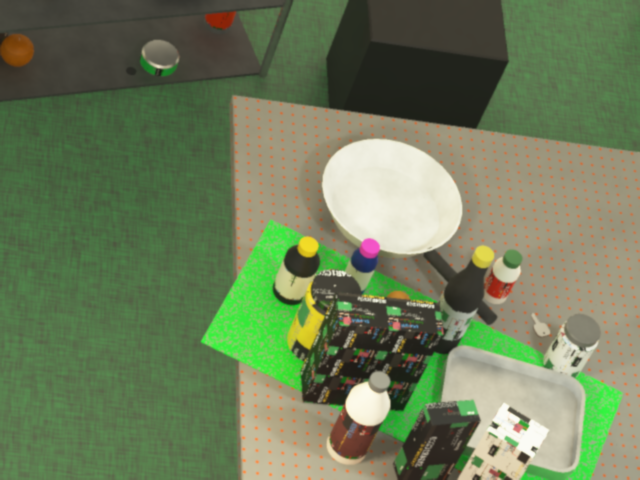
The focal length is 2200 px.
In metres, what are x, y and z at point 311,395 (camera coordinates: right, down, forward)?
(-0.013, 0.238, 3.368)

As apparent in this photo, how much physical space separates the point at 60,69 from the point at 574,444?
6.061ft

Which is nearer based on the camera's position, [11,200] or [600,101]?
[11,200]

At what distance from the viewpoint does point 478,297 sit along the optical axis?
11.173 ft

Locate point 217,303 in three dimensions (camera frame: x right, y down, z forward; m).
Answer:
(-0.214, 0.133, 4.591)

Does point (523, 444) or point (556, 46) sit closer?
point (523, 444)

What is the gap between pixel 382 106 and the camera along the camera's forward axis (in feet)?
15.976

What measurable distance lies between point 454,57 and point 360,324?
1.624 m

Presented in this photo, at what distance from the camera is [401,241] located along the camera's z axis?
362.9 centimetres

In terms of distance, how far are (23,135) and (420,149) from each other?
1258 mm

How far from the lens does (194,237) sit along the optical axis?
4681mm

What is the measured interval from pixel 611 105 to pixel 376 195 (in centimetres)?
170.5

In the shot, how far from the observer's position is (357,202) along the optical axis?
11.993ft

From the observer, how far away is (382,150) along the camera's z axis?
3705mm

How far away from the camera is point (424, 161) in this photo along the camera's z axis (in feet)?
12.160

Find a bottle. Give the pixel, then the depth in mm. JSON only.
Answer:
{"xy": [297, 271], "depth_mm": 3424}

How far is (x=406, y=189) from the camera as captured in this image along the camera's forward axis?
3.701m

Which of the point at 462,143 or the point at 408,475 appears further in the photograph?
the point at 462,143
